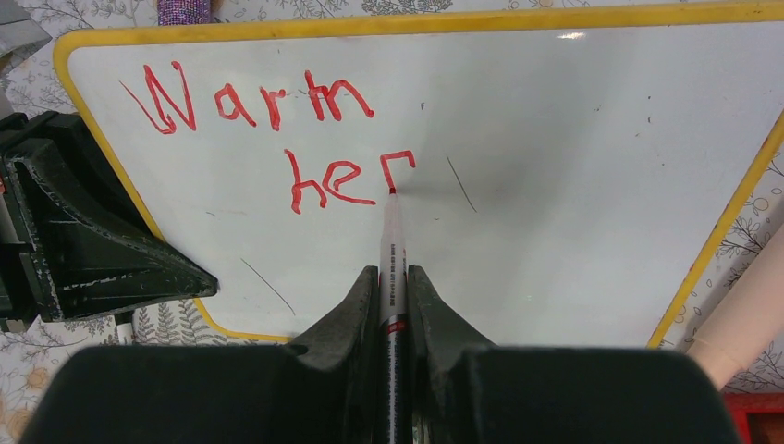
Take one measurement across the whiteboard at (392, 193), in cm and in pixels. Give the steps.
Real span: about 28.6 cm
Opposite edges: (144, 201), (740, 183)
Apparent span = sqrt((740 - 144)^2 + (201 - 183)^2) = 596 px
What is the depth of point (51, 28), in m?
0.388
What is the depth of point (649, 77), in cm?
14.1
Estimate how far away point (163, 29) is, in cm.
15.8
